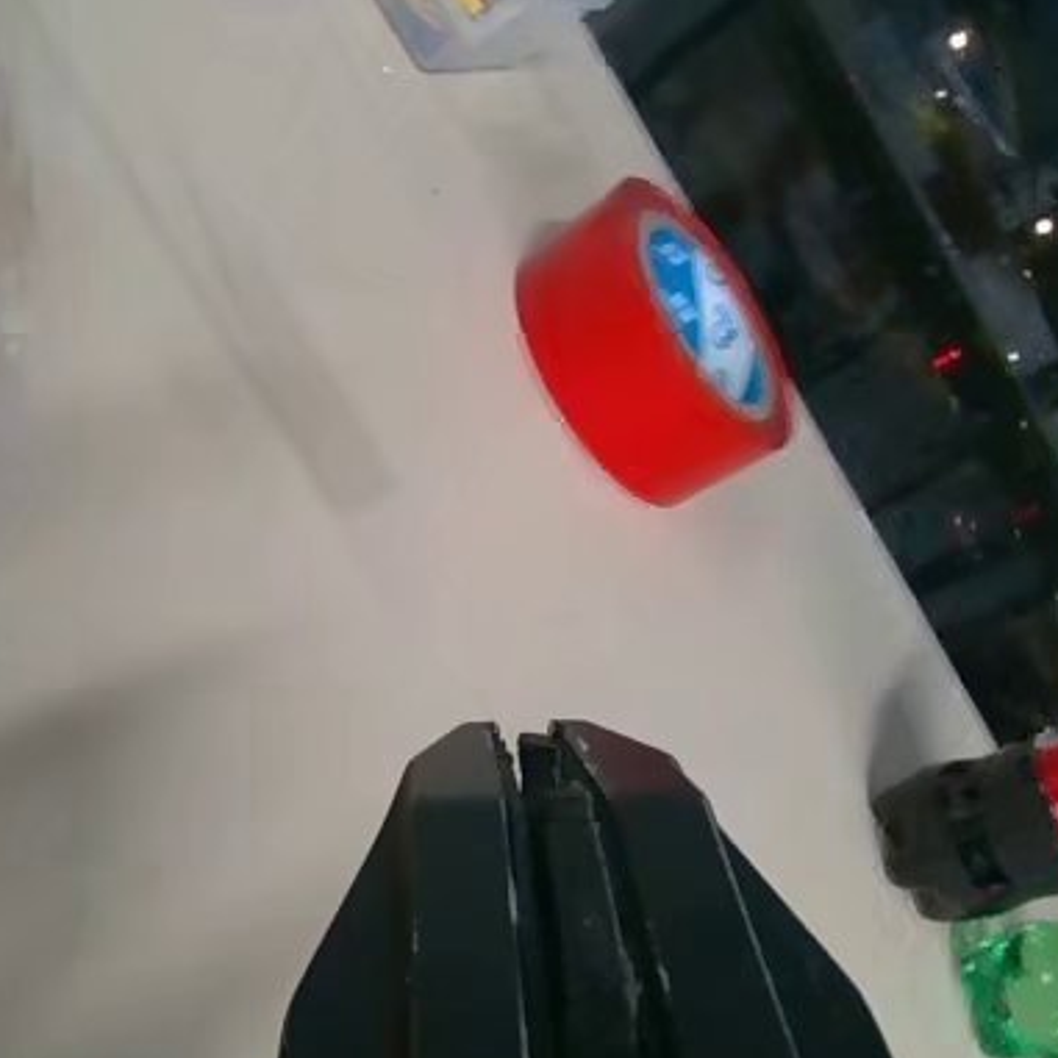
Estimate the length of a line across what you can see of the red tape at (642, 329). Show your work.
Real span ≈ 10.6 cm
Endpoints: (581, 215), (721, 477)
Span in pixels = √((721 − 581)² + (477 − 215)²) = 297 px
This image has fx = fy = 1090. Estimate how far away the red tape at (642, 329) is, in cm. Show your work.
Distance = focal length × real span ÷ span in pixels = 1090 × 10.6 ÷ 297 = 38.9 cm
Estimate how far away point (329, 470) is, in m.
0.250
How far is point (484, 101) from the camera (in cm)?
42.6
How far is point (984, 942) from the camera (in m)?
0.426
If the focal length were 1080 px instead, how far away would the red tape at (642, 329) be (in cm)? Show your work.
Distance = focal length × real span ÷ span in pixels = 1080 × 10.6 ÷ 297 = 38.5 cm
